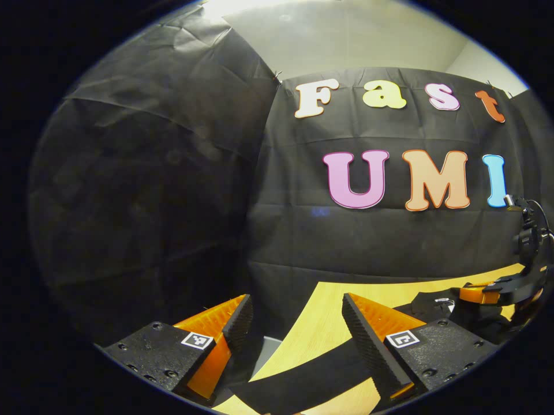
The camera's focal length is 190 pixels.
In camera coordinates, the surface at 392,181 has a depth of 26 in.
Ranking the surface at 378,168 and the surface at 254,173 by depth, the farther comes out as the surface at 254,173.
The distance from the camera to the surface at 399,277 is 25 in.
The surface at 321,177 lies at roughly 33 in from the camera.
